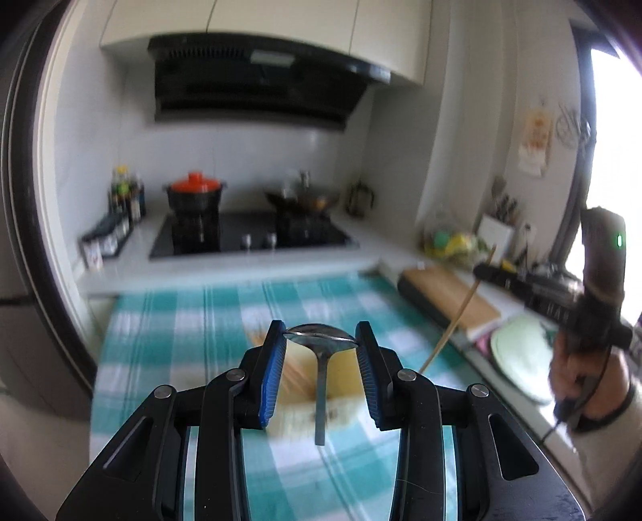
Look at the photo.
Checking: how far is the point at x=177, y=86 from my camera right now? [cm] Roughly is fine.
Around 64 cm.

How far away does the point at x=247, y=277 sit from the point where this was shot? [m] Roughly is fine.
Around 0.71 m.

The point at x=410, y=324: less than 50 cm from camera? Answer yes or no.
No.

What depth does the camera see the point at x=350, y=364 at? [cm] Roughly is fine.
I'd estimate 39 cm.

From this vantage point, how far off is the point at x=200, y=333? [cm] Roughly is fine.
I'd say 51 cm.

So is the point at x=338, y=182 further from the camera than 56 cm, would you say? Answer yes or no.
Yes.

